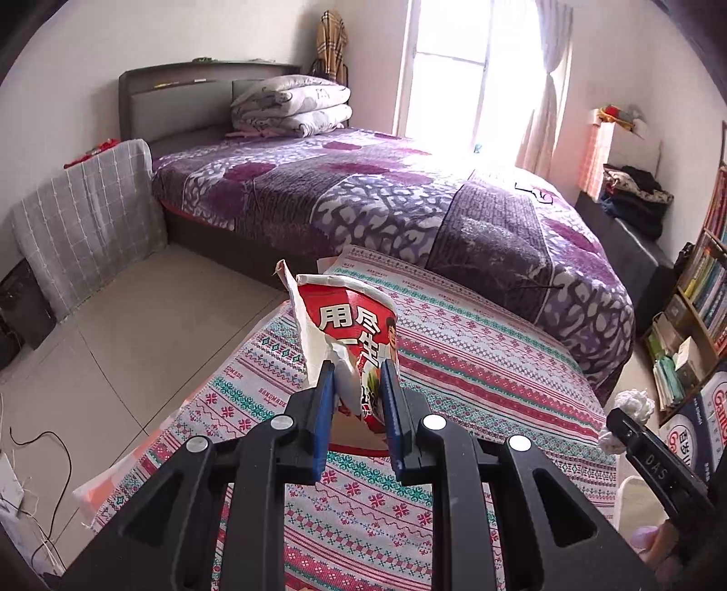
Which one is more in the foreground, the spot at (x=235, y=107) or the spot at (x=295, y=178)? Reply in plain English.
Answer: The spot at (x=295, y=178) is closest.
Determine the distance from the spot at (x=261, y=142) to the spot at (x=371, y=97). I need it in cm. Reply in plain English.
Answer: I get 152 centimeters.
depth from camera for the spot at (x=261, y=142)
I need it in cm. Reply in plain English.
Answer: About 124 centimeters from the camera.
